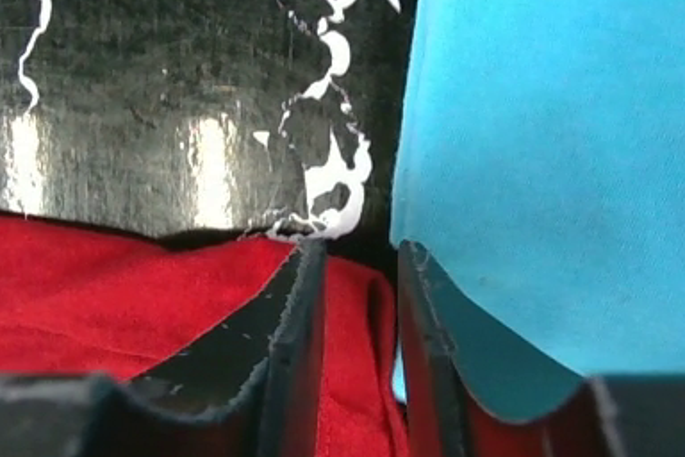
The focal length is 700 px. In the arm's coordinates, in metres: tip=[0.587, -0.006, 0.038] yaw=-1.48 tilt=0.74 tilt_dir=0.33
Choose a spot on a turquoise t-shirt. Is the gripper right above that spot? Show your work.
Turquoise t-shirt: at (668, 141)
Spot straight below the gripper: (380, 227)
Offset right in the picture: about 0.060 m
Offset up in the picture: about 0.026 m
Picture right, in the arm's axes = (cos(yaw), sin(yaw)) = (cos(-1.48), sin(-1.48)) = (0.091, -0.996)
Picture up, in the arm's axes = (-sin(yaw), cos(yaw)) = (0.996, 0.091)
Move = offset right * picture right + offset up * picture up = 0.060 * (0.091, -0.996) + 0.026 * (0.996, 0.091) = (0.031, -0.057) m
New position = tip + move = (0.587, -0.006) + (0.031, -0.057) = (0.618, -0.063) m
Length of the move = sqrt(0.031^2 + (-0.057)^2) = 0.065 m
Lined up (within 0.02 m)? 0.065 >= 0.02, so no
